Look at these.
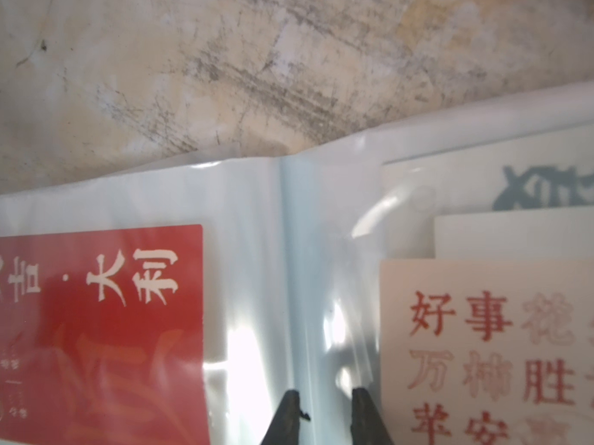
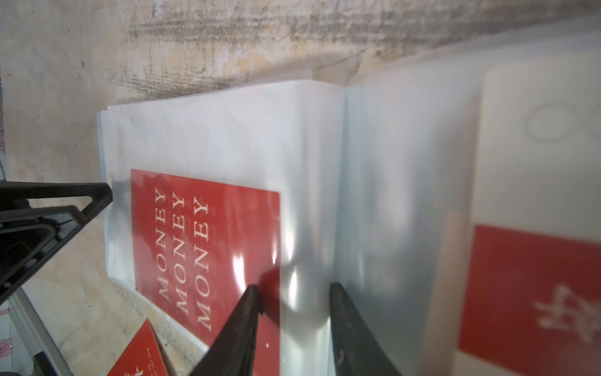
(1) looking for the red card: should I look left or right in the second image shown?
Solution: Right
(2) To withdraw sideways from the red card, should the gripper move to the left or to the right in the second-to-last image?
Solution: Right
